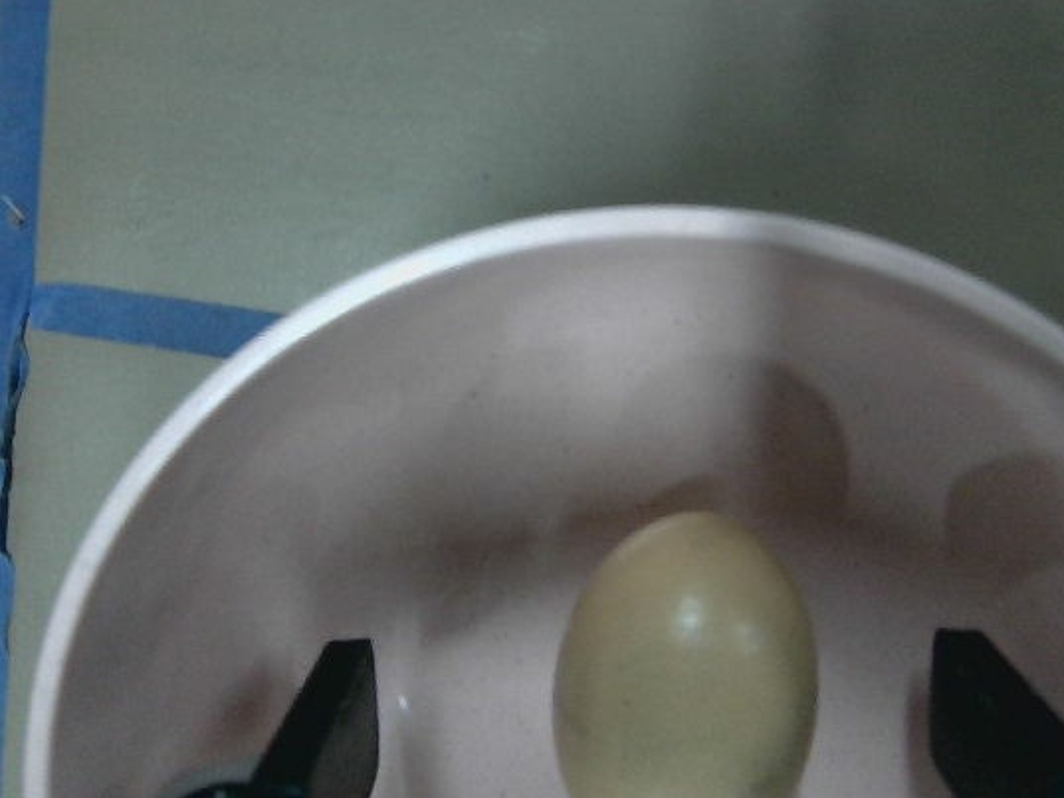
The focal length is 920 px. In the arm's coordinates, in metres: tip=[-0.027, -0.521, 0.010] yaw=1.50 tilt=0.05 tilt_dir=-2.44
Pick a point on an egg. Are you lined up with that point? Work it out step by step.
Egg: pixel (684, 662)
Going straight down, the gripper lands at: (647, 661)
Offset right in the image ≈ 0.005 m
Offset up in the image ≈ 0.008 m
Image right, in the arm's axes = (cos(yaw), sin(yaw)) = (cos(1.50), sin(1.50)) = (0.071, 0.997)
Image up, in the arm's axes = (-sin(yaw), cos(yaw)) = (-0.997, 0.071)
Move = offset right × image right + offset up × image up = 0.005 × (0.071, 0.997) + 0.008 × (-0.997, 0.071) = (-0.008, 0.006) m
Target = tip + move = (-0.027, -0.521) + (-0.008, 0.006) = (-0.035, -0.515) m
Distance to move = √((-0.008)² + 0.006²) = 0.010 m
Lined up (within 0.02 m)? 0.010 < 0.02, so yes
